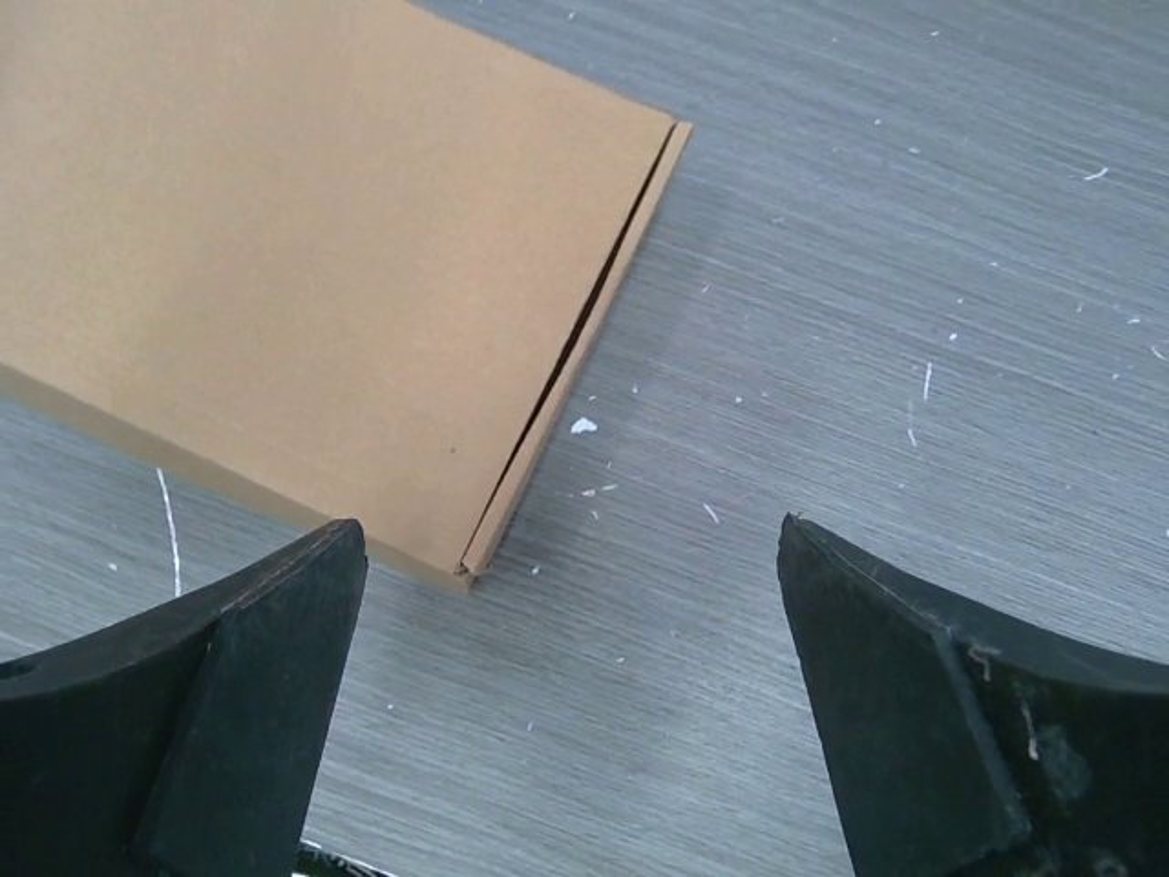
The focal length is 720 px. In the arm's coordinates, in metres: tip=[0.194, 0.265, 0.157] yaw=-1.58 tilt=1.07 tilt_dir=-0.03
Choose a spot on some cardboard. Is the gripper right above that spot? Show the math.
Cardboard: at (318, 245)
Spot straight below the gripper: (555, 560)
Error right in the picture ≈ -0.083 m
Error up in the picture ≈ 0.103 m
Picture right, in the arm's axes = (cos(yaw), sin(yaw)) = (cos(-1.58), sin(-1.58)) = (-0.009, -1.000)
Picture up, in the arm's axes = (-sin(yaw), cos(yaw)) = (1.000, -0.009)
Move = error right × picture right + error up × picture up = -0.083 × (-0.009, -1.000) + 0.103 × (1.000, -0.009) = (0.104, 0.082) m
New position = tip + move = (0.194, 0.265) + (0.104, 0.082) = (0.298, 0.347) m
Length of the move = √(0.104² + 0.082²) = 0.132 m
Lined up (within 0.02 m)? 0.132 ≥ 0.02, so no
